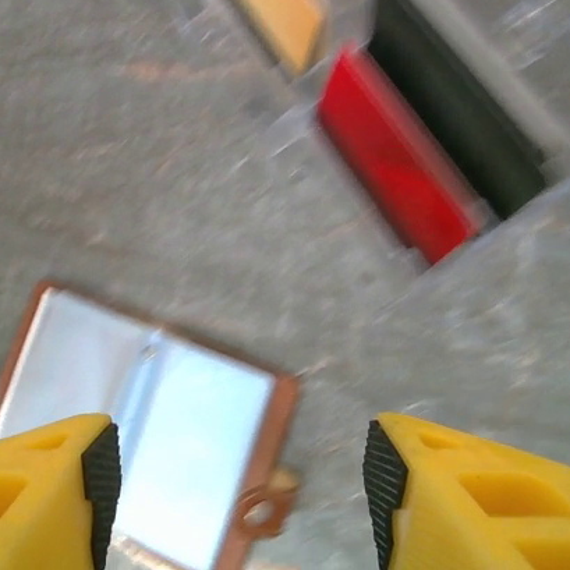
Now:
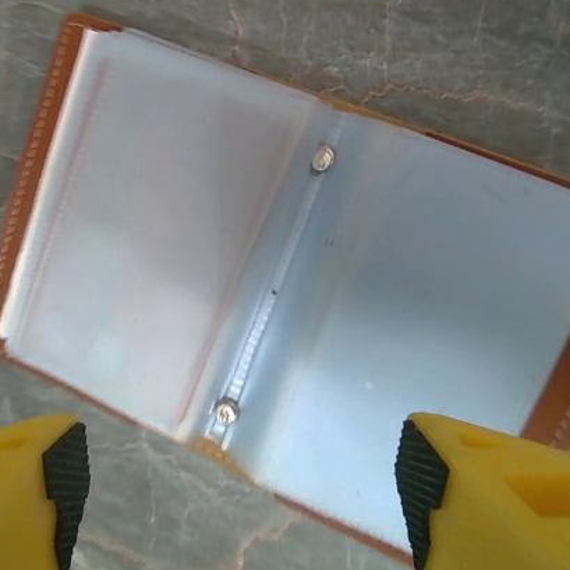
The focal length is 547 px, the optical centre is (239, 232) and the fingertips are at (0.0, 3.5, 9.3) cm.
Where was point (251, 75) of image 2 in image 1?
[116, 314]
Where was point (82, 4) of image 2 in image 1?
[47, 275]
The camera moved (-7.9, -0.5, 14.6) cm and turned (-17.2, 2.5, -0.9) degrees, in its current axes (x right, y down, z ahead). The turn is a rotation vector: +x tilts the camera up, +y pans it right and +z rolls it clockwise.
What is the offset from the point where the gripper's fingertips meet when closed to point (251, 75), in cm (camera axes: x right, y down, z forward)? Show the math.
Same point in image 1: (116, 314)
Lens distortion: small
Without the rotation = (116, 314) rotated by (17.2, -2.5, 0.9) degrees = (90, 146)
Parallax in x = 90 - 251 = -161 px
Pixels from centre = 90 - 239 = -149 px
Depth = (focal length × move right - pixels from centre × move ahead) / parallax = (547 × (-7.9) - (-149) × 14.6) / (-161) = (-4321.3 - (-2175.4)) / (-161) = -2145.9 / (-161) = 13.3 cm
Right of the camera = (x - centre x) × depth / focal length = (251 - 239) × 13.3 / 547 = 0.3 cm
Down from the camera = (y - centre y) × depth / focal length = (75 - 232) × 13.3 / 547 = -3.8 cm
From the fingertips = (right, down, depth) - fingertips = (0.3, -3.8, 13.3) - (0.0, 3.5, 9.3) = (0.3, -7.3, 4.0) cm
Between the fingers? no
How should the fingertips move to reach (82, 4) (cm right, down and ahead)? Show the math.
Same point in image 1: (47, 275)
Lens distortion: small
Without the rotation = (47, 275) rotated by (17.2, -2.5, 0.9) degrees = (15, 105)
Parallax in y = 105 - 4 = 101 px
Pixels from centre = 105 - 232 = -127 px
Depth = (focal length × move down - pixels from centre × move ahead) / parallax = (547 × (-0.5) - (-127) × 14.6) / 101 = (-273.5 - (-1854.2)) / 101 = 1580.7 / 101 = 15.7 cm
Right of the camera = (x - centre x) × depth / focal length = (82 - 239) × 15.7 / 547 = -4.5 cm
Down from the camera = (y - centre y) × depth / focal length = (4 - 232) × 15.7 / 547 = -6.5 cm
From the fingertips = (right, down, depth) - fingertips = (-4.5, -6.5, 15.7) - (0.0, 3.5, 9.3) = (-4.5, -10.0, 6.4) cm
Between the fingers? no
